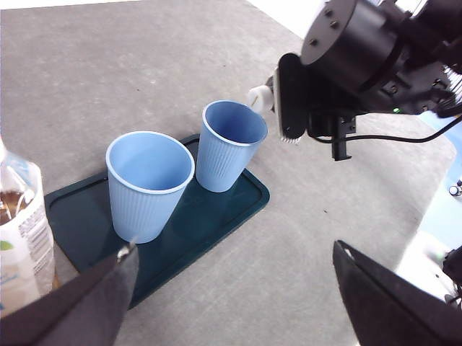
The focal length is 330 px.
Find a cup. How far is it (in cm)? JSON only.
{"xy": [149, 165], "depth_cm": 36.5}
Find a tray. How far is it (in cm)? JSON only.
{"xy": [206, 215], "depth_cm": 43.2}
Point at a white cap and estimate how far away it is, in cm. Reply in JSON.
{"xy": [263, 97], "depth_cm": 36.6}
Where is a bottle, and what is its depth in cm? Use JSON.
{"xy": [26, 236], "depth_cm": 19.7}
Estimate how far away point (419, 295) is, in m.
0.08
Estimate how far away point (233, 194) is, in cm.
47.2
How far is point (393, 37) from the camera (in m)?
0.24
